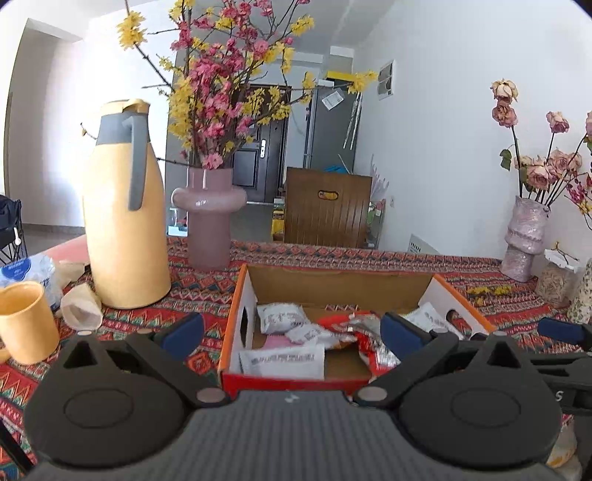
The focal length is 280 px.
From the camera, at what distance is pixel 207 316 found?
0.38 metres

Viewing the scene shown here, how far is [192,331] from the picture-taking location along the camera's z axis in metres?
0.12

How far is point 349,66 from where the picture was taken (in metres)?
3.13

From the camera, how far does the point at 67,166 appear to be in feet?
7.31

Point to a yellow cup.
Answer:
[26, 322]

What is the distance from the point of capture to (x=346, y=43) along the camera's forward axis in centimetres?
285.8

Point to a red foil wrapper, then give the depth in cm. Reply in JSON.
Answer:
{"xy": [366, 342], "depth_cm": 30.4}

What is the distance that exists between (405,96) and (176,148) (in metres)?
2.31

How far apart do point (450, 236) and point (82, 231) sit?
3478mm

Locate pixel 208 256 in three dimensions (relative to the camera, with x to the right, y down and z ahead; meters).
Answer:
(-0.162, 0.018, 0.519)

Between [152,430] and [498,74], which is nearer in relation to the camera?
[152,430]

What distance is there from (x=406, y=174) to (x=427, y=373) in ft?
6.22

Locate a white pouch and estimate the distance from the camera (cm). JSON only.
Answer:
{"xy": [281, 318], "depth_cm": 35.9}

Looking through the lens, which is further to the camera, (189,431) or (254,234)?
(254,234)

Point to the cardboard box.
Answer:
[241, 315]

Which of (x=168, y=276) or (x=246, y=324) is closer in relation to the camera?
(x=246, y=324)

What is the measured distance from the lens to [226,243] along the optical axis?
53.7 cm

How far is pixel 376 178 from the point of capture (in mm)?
2285

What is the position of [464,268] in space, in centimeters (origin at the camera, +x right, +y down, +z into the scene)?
(48.5, 6.2, 67.0)

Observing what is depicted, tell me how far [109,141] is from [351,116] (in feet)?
9.79

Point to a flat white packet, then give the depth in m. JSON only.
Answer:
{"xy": [283, 363], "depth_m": 0.248}

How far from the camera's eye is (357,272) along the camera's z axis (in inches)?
16.65
